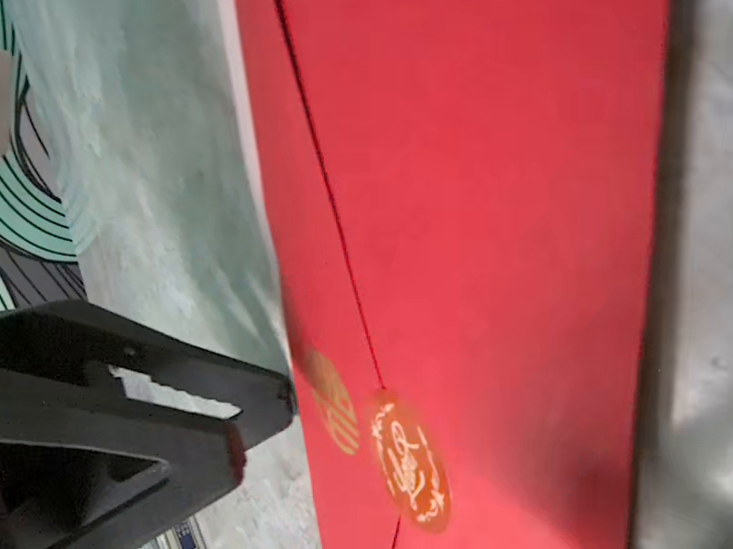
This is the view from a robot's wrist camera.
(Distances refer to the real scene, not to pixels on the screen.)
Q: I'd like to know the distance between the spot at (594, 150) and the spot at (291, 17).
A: approximately 3.0 inches
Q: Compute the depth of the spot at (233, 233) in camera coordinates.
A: approximately 8.0 inches
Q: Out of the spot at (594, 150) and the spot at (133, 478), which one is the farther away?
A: the spot at (133, 478)
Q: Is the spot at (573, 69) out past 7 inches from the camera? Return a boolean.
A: false
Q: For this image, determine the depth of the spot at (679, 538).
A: approximately 2.9 inches
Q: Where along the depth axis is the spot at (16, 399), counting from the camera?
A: approximately 6.3 inches
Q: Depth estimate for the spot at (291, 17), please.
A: approximately 5.0 inches
